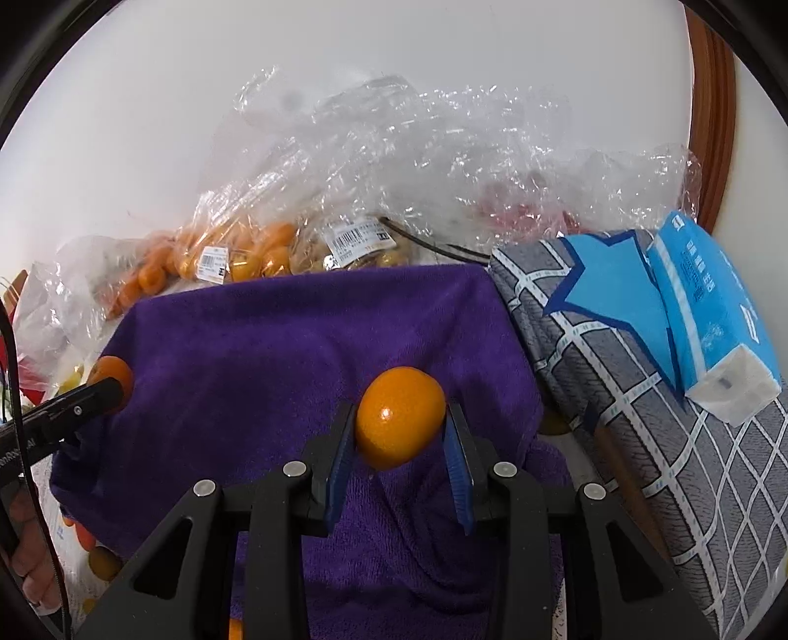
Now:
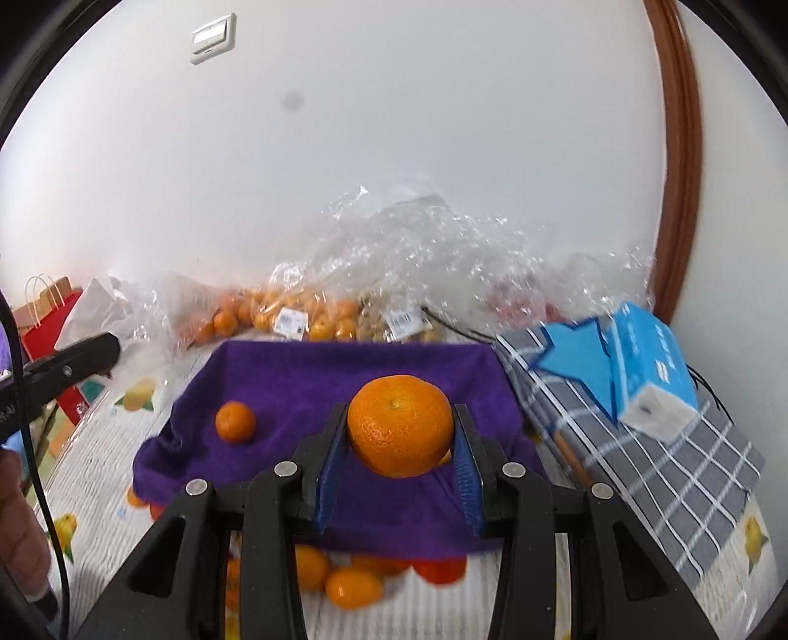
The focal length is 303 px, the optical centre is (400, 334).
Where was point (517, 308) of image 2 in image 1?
[521, 214]
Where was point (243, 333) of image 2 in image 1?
[169, 287]
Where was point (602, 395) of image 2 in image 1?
[660, 352]
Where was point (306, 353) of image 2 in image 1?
[220, 303]
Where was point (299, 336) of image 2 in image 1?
[221, 279]
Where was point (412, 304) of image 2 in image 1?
[361, 213]
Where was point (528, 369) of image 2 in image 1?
[550, 308]
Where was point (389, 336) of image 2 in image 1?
[331, 262]
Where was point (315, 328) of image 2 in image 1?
[237, 265]
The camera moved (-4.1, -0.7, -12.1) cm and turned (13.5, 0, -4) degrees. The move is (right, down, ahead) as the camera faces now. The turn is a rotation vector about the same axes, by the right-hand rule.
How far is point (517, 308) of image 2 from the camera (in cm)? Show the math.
Match in image 1: (521, 214)
Lens distortion: too large to triangulate
Estimated depth: about 38.3 cm
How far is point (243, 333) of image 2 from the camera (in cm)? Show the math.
Match in image 1: (169, 287)
Lens distortion: too large to triangulate
Estimated depth: about 42.6 cm
